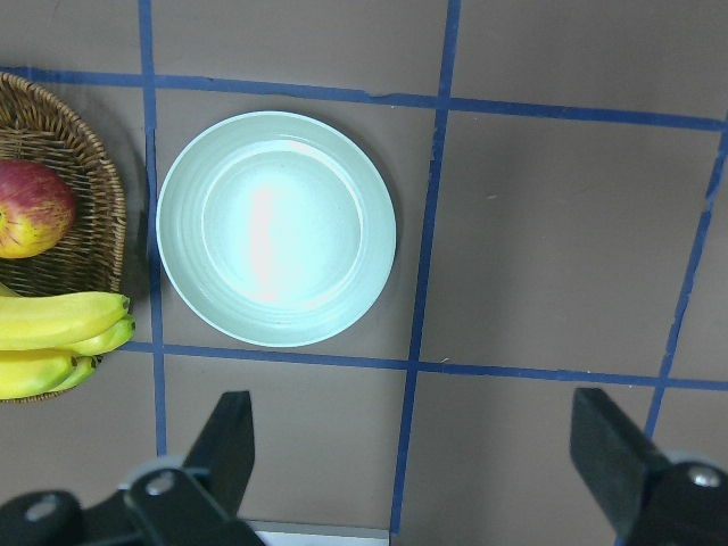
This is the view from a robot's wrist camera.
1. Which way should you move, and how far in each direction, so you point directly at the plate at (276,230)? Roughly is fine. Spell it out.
ten centimetres to the left, one centimetre up
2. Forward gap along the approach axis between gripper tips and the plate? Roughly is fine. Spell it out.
thirty centimetres
